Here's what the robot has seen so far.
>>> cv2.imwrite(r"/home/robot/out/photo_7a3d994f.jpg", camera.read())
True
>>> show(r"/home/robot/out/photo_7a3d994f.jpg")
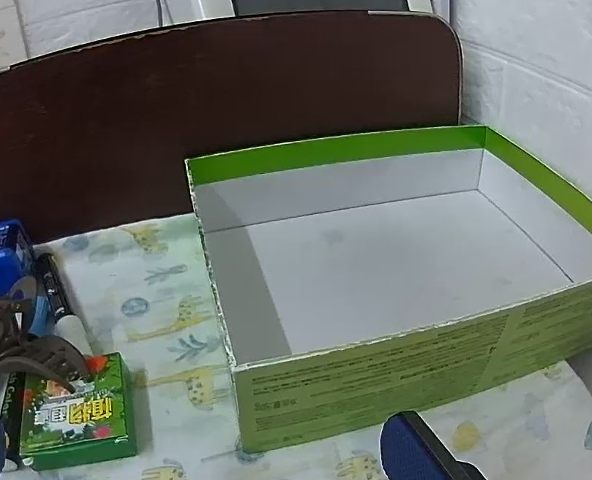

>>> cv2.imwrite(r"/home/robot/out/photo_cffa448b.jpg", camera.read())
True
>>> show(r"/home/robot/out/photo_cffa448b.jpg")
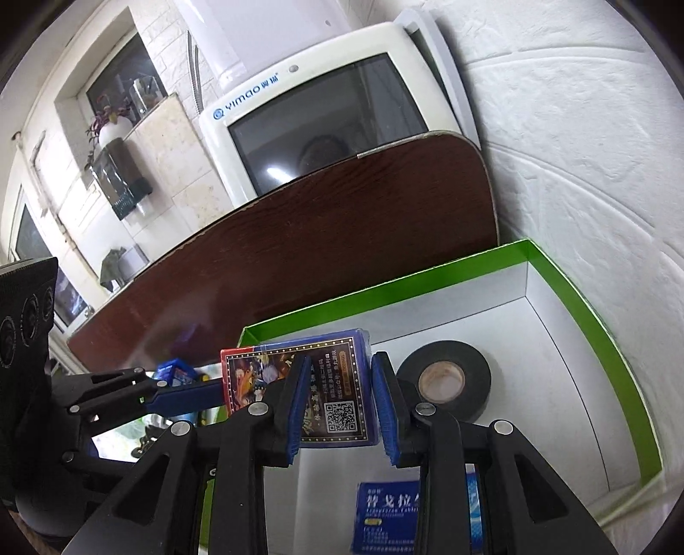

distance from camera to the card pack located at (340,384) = 0.119 m
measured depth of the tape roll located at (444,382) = 0.177 m
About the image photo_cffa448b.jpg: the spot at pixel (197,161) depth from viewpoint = 0.628 m
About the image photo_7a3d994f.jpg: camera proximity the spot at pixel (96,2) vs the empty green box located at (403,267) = the empty green box located at (403,267)
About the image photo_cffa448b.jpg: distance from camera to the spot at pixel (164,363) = 0.302 m
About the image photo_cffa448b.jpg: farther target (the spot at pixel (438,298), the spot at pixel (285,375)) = the spot at pixel (438,298)
